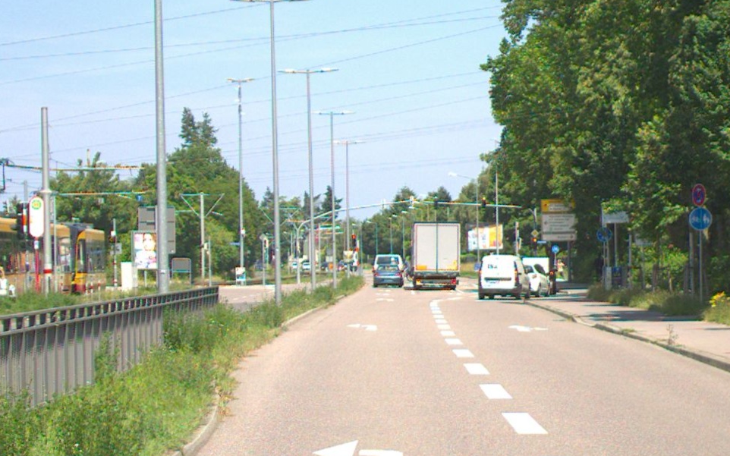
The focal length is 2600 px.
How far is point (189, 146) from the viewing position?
4190cm

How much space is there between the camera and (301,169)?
234 feet

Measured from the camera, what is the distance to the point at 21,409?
62.5 feet

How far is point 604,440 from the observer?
21707 mm

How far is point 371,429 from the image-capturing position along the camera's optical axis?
74.8 feet

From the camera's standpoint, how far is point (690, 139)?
231 ft

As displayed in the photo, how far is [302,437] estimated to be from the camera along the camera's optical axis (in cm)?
2185

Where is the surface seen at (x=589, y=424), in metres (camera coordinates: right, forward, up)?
(2.06, 23.69, -1.78)

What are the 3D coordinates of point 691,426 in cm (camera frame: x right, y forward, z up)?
(299, 2371, -180)

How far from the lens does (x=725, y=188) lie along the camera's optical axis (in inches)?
2701

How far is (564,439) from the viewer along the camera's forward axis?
69.9ft

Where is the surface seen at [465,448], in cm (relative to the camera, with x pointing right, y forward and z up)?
(79, 2041, -172)
